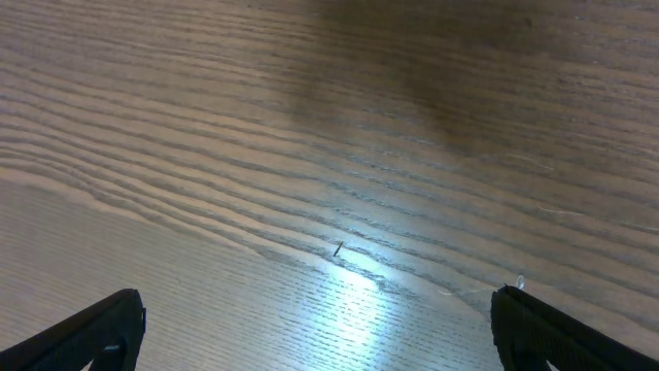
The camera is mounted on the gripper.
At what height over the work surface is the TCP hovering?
10.4cm
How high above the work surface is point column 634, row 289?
0.0cm
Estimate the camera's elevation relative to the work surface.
19.0cm
